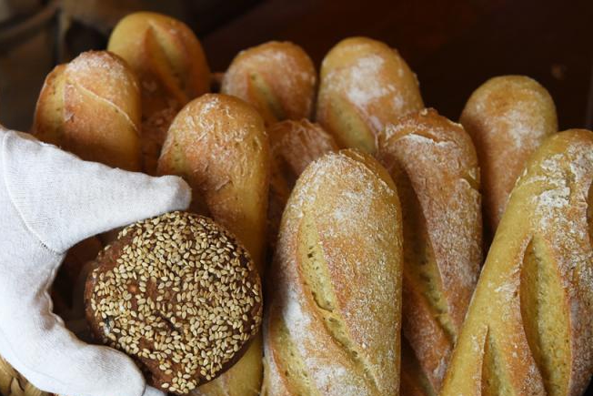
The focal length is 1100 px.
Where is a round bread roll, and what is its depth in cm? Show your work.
Pixel: (175, 298)
Edge pixels: (111, 243), (240, 354)
Size in the image = √((240 − 111)² + (354 − 243)²) = 170 px
True size ≈ 8.7 cm
Depth = focal length × true size / size in the image = 1100 × 8.7 / 170 = 56.3 cm
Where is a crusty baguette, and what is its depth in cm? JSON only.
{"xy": [240, 207], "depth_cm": 62.3}
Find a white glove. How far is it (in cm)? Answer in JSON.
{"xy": [20, 237], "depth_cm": 55.6}
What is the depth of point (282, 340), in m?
0.604
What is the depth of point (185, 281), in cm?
55.9
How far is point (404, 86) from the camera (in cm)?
73.2
